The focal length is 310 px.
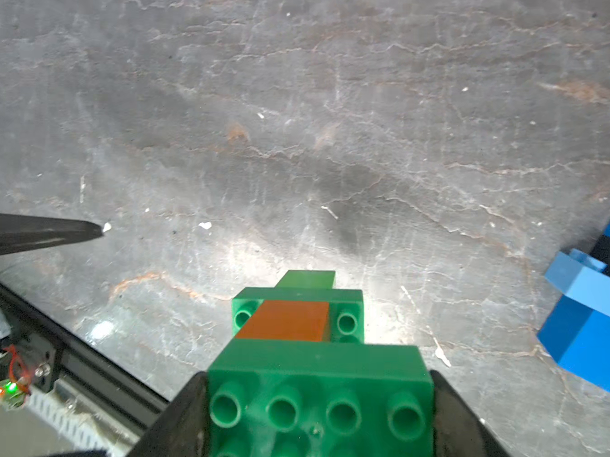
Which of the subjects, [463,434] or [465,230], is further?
[465,230]

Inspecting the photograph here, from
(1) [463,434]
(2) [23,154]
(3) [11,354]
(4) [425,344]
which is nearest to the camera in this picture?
(1) [463,434]

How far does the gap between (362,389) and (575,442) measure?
246 millimetres

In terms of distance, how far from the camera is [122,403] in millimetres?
356

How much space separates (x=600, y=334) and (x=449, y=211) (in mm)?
105

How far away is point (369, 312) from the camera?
0.812 feet

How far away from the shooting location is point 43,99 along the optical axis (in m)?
0.312

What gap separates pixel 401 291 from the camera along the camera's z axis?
236mm

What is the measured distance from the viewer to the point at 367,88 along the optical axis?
214 millimetres

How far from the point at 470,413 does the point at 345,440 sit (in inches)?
1.29

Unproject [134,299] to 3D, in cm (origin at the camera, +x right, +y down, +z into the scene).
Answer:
(-17.5, 6.7, 32.4)

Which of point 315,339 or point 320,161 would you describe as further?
point 320,161

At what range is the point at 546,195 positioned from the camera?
0.193m

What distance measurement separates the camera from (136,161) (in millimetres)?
291

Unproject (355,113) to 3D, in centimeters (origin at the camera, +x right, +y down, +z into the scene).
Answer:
(3.8, -8.0, 22.1)

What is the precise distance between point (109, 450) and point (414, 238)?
1.347 ft

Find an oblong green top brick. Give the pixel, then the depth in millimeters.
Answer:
[314,366], 90 millimeters

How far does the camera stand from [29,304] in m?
0.382
